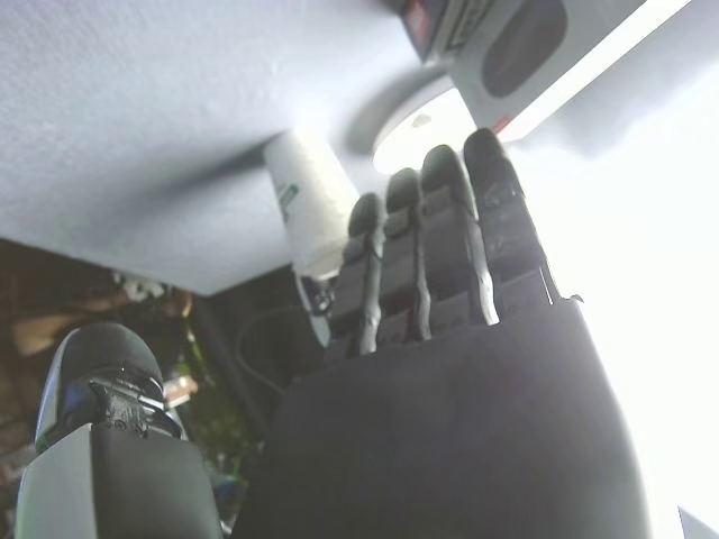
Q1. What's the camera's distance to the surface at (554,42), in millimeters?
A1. 194

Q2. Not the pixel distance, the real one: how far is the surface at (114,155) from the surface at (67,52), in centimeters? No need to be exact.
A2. 10

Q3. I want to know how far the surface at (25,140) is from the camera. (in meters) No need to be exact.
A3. 0.21

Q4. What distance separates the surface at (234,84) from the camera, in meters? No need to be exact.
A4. 0.25

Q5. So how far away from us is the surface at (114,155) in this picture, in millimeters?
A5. 264

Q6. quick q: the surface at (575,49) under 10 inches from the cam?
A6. yes

